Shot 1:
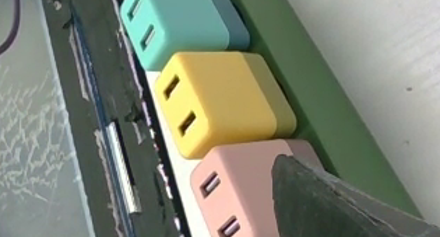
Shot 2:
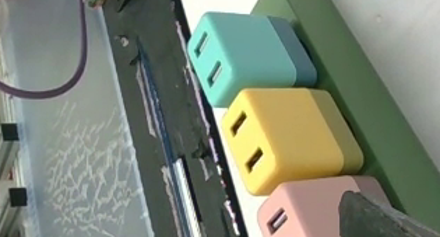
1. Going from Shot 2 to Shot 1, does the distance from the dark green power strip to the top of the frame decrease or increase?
decrease
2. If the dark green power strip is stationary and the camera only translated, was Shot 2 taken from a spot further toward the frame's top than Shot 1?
yes
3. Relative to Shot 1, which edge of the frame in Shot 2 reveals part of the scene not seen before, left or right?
left
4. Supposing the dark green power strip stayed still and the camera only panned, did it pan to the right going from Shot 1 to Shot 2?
no
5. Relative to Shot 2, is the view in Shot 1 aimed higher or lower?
lower
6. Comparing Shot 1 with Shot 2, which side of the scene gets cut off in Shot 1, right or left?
left
